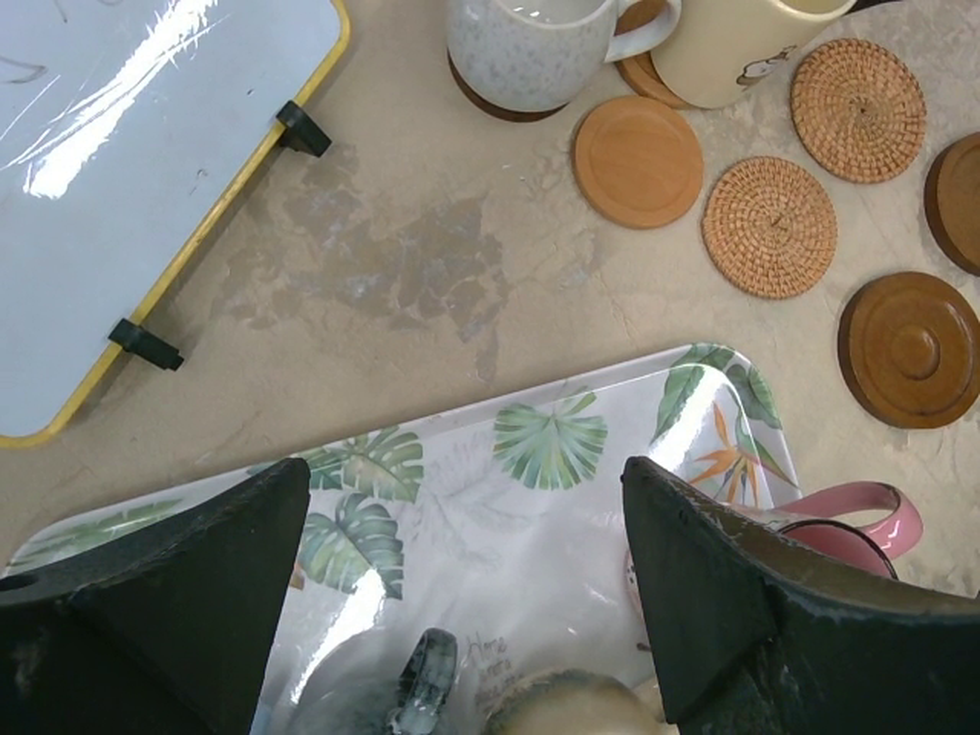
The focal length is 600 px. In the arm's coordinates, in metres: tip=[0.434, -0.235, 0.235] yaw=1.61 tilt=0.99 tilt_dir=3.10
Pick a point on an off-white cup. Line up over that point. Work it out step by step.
Off-white cup: pixel (726, 45)
Spot straight below the gripper: (435, 467)
Gap right in the image: about 0.168 m
Gap up in the image: about 0.253 m
Image right, in the arm's axes = (cos(yaw), sin(yaw)) = (cos(1.61), sin(1.61)) = (-0.039, 0.999)
Image up, in the arm's axes = (-sin(yaw), cos(yaw)) = (-0.999, -0.039)
Move = gap right * image right + gap up * image up = 0.168 * (-0.039, 0.999) + 0.253 * (-0.999, -0.039) = (-0.259, 0.158) m
New position = tip + move = (0.434, -0.235) + (-0.259, 0.158) = (0.175, -0.077) m
Distance to move = sqrt((-0.259)^2 + 0.158^2) = 0.303 m
Already lined up (within 0.02 m)? 0.303 >= 0.02, so no
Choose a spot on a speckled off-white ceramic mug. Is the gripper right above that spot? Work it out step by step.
Speckled off-white ceramic mug: pixel (525, 54)
Spot straight below the gripper: (435, 467)
Gap right in the image: about 0.039 m
Gap up in the image: about 0.213 m
Image right, in the arm's axes = (cos(yaw), sin(yaw)) = (cos(1.61), sin(1.61)) = (-0.039, 0.999)
Image up, in the arm's axes = (-sin(yaw), cos(yaw)) = (-0.999, -0.039)
Move = gap right * image right + gap up * image up = 0.039 * (-0.039, 0.999) + 0.213 * (-0.999, -0.039) = (-0.214, 0.031) m
New position = tip + move = (0.434, -0.235) + (-0.214, 0.031) = (0.220, -0.204) m
Distance to move = sqrt((-0.214)^2 + 0.031^2) = 0.216 m
Lined up (within 0.02 m)? 0.216 >= 0.02, so no
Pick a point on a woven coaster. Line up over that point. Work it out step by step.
Woven coaster: pixel (859, 103)
Spot straight below the gripper: (435, 467)
Gap right in the image: about 0.298 m
Gap up in the image: about 0.259 m
Image right, in the arm's axes = (cos(yaw), sin(yaw)) = (cos(1.61), sin(1.61)) = (-0.039, 0.999)
Image up, in the arm's axes = (-sin(yaw), cos(yaw)) = (-0.999, -0.039)
Move = gap right * image right + gap up * image up = 0.298 * (-0.039, 0.999) + 0.259 * (-0.999, -0.039) = (-0.270, 0.288) m
New position = tip + move = (0.434, -0.235) + (-0.270, 0.288) = (0.164, 0.053) m
Distance to move = sqrt((-0.270)^2 + 0.288^2) = 0.395 m
Already lined up (within 0.02 m)? 0.395 >= 0.02, so no
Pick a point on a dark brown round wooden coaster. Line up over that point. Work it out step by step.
Dark brown round wooden coaster: pixel (910, 329)
Spot straight below the gripper: (435, 467)
Gap right in the image: about 0.326 m
Gap up in the image: about 0.094 m
Image right, in the arm's axes = (cos(yaw), sin(yaw)) = (cos(1.61), sin(1.61)) = (-0.039, 0.999)
Image up, in the arm's axes = (-sin(yaw), cos(yaw)) = (-0.999, -0.039)
Move = gap right * image right + gap up * image up = 0.326 * (-0.039, 0.999) + 0.094 * (-0.999, -0.039) = (-0.107, 0.322) m
New position = tip + move = (0.434, -0.235) + (-0.107, 0.322) = (0.327, 0.087) m
Distance to move = sqrt((-0.107)^2 + 0.322^2) = 0.339 m
Already lined up (within 0.02 m)? 0.339 >= 0.02, so no
